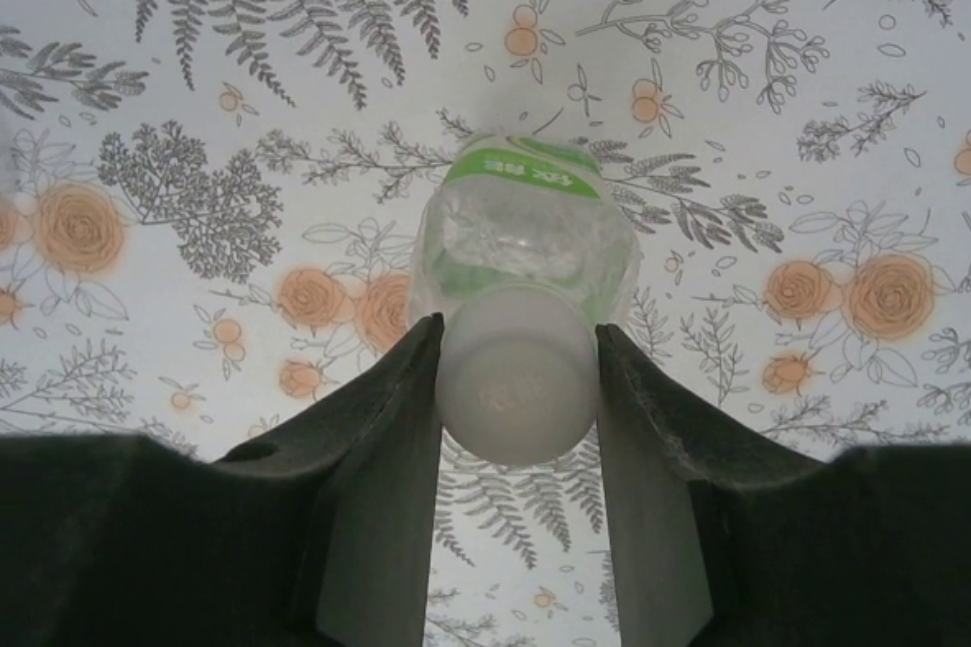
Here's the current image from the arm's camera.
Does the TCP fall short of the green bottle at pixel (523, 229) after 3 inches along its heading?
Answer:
no
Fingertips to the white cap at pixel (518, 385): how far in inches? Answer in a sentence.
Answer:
The fingertips are 0.9 inches from the white cap at pixel (518, 385).
